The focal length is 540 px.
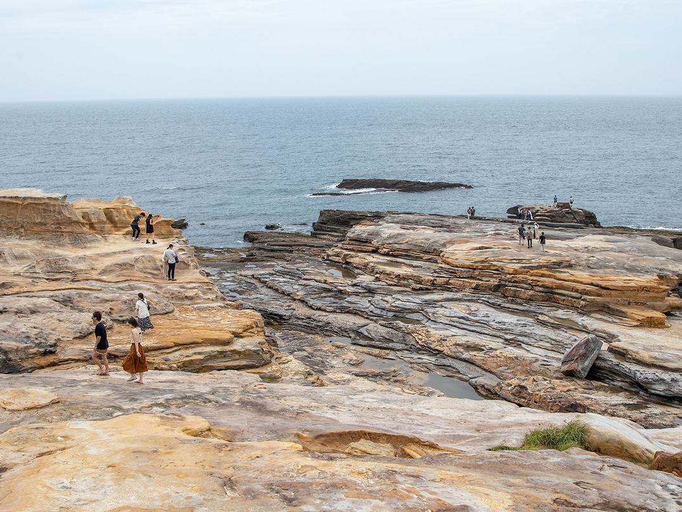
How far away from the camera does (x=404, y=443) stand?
11123 mm

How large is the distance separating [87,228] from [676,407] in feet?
89.4

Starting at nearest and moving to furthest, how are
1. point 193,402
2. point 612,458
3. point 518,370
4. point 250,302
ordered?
point 612,458, point 193,402, point 518,370, point 250,302

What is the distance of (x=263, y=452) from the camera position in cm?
924

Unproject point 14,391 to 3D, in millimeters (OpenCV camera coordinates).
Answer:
(-6898, 2858, 11659)

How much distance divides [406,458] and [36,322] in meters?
13.3

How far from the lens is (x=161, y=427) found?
33.5 ft

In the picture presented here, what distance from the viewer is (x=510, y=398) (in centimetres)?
2085

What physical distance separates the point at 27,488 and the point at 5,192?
2289 cm

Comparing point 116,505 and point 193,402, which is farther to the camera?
point 193,402

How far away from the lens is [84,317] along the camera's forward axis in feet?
61.0

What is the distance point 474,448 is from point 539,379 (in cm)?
1173

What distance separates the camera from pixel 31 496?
23.2ft

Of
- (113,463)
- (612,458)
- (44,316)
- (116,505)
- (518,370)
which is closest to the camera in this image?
(116,505)

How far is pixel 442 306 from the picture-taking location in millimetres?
29092

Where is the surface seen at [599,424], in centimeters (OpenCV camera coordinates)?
(549, 358, 1138)

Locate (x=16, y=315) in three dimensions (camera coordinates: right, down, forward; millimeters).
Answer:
(-10404, 1901, 17720)

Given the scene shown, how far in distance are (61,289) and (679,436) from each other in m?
20.3

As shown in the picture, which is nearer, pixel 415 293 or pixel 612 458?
pixel 612 458

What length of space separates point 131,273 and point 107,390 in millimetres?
11631

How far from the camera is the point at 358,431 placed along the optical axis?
11.3 metres

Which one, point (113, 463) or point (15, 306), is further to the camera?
point (15, 306)

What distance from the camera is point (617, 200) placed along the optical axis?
76116mm
